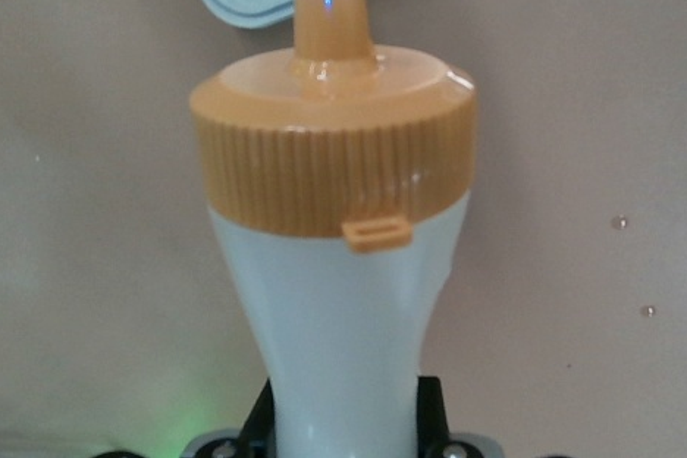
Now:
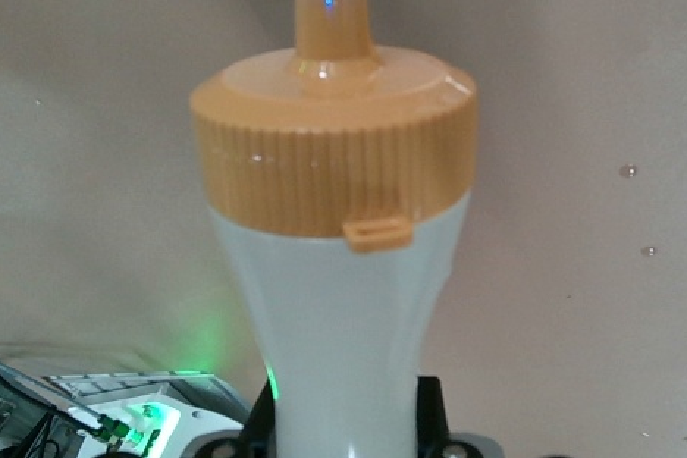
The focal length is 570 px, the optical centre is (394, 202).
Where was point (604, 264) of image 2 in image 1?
[603, 327]
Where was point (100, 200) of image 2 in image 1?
[89, 263]
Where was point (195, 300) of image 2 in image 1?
[178, 377]
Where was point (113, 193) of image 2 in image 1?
[103, 255]
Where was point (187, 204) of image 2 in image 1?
[176, 267]
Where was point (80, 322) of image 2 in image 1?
[53, 406]
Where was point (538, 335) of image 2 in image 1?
[539, 413]
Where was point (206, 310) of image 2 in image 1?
[188, 389]
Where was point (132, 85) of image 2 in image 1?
[131, 140]
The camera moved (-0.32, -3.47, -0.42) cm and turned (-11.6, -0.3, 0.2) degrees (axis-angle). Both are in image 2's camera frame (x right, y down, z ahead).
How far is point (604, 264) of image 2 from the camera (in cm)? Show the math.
Match in image 1: (603, 327)
Lens distortion: small
Without the rotation = (603, 327) rotated by (11.6, 0.3, -0.2) degrees = (602, 209)
Parallax in y = 209 - 264 = -55 px
Pixels from centre = 209 - 202 = 7 px
Depth = (focal length × move down - pixels from centre × move ahead) / parallax = (570 × (-3.47) - 7 × (-0.42)) / (-55) = (-1977.9 - (-2.94)) / (-55) = -1974.96 / (-55) = 35.9 cm
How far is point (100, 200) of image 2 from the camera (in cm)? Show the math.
Match in image 1: (89, 263)
Lens distortion: small
Without the rotation = (89, 263) rotated by (11.6, 0.3, -0.2) degrees = (93, 148)
Parallax in y = 148 - 200 = -52 px
Pixels from centre = 148 - 202 = -54 px
Depth = (focal length × move down - pixels from centre × move ahead) / parallax = (570 × (-3.47) - (-54) × (-0.42)) / (-52) = (-1977.9 - 22.68) / (-52) = -2000.58 / (-52) = 38.5 cm
